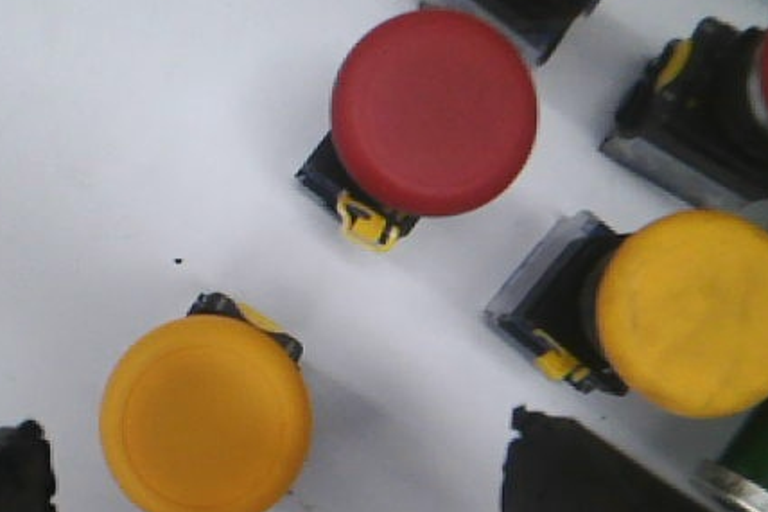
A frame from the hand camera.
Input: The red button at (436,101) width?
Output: 3.7 cm
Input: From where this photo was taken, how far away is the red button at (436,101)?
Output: 16.0 cm
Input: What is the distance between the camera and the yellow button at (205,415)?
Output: 15.7 cm
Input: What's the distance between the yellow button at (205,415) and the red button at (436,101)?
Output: 7.0 cm
